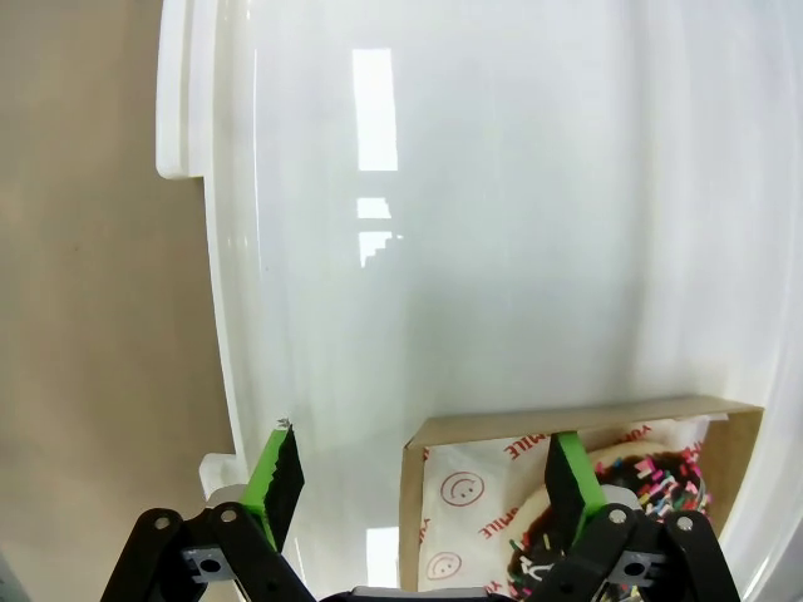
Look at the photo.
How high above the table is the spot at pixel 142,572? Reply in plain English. The spot at pixel 142,572 is 10.0cm above the table.
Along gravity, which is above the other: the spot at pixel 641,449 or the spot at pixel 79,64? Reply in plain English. The one that's higher is the spot at pixel 641,449.
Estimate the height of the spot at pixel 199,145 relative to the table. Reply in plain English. The spot at pixel 199,145 is 2.4cm above the table.
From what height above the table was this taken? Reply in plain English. The camera is 15.6cm above the table.
